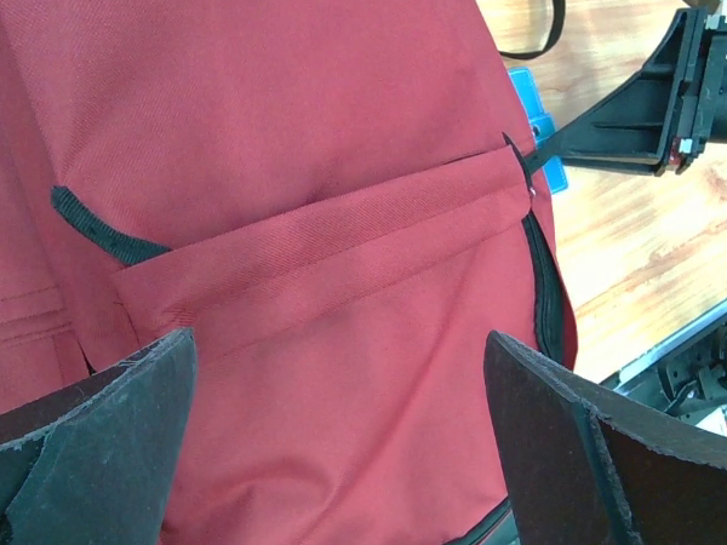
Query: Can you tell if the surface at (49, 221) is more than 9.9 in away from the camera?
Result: No.
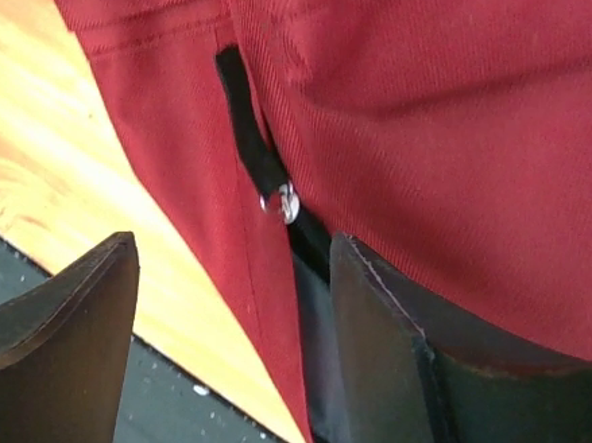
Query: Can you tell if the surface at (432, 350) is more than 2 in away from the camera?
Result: Yes.
